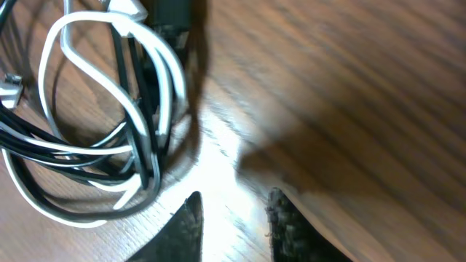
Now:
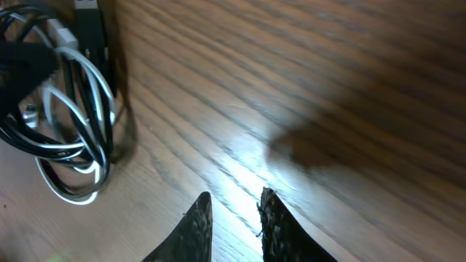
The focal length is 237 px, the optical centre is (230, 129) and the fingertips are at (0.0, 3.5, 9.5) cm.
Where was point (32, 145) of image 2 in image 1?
[14, 138]
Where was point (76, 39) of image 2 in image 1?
[145, 11]
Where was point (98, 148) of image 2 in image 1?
[153, 166]
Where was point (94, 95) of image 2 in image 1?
[159, 95]
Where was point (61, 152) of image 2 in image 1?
[63, 155]
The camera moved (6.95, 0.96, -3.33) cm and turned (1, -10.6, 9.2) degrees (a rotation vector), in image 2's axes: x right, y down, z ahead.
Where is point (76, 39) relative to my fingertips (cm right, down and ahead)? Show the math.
Same point in image 1: (145, 11)
Lens distortion: small
Corrected for the turn = (145, 11) rotated by (-1, 10.6, -9.2) degrees = (176, 33)
Parallax in x = 176 - 76 = 100 px
Pixels from centre = 176 - 230 = -54 px
Depth = (focal length * move right - pixels from centre * move ahead) / parallax = (237 * 6.95 - (-54) * (-3.33)) / 100 = (1647.15 - 179.82) / 100 = 1467.33 / 100 = 14.7 cm
Right of the camera ≈ -9.7 cm
Down from the camera ≈ -5.7 cm
Offset = (right, down, depth) - fingertips = (-9.7, -5.7, 14.7) - (0.0, 3.5, 9.5) = (-9.7, -9.2, 5.2) cm
Between the fingers? no
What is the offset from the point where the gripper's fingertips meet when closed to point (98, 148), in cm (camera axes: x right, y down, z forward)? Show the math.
Same point in image 1: (153, 166)
Lens distortion: small
Corrected for the turn = (153, 166) rotated by (-1, 10.6, -9.2) degrees = (206, 177)
Parallax in x = 206 - 98 = 108 px
Pixels from centre = 206 - 230 = -24 px
Depth = (focal length * move right - pixels from centre * move ahead) / parallax = (237 * 6.95 - (-24) * (-3.33)) / 108 = (1647.15 - 79.92) / 108 = 1567.23 / 108 = 14.5 cm
Right of the camera = (x - centre x) * depth / focal length = (98 - 230) * 14.5 / 237 = -8.1 cm
Down from the camera = (y - centre y) * depth / focal length = (148 - 129) * 14.5 / 237 = 1.2 cm
Offset = (right, down, depth) - fingertips = (-8.1, 1.2, 14.5) - (0.0, 3.5, 9.5) = (-8.1, -2.3, 5.0) cm
Between the fingers? no
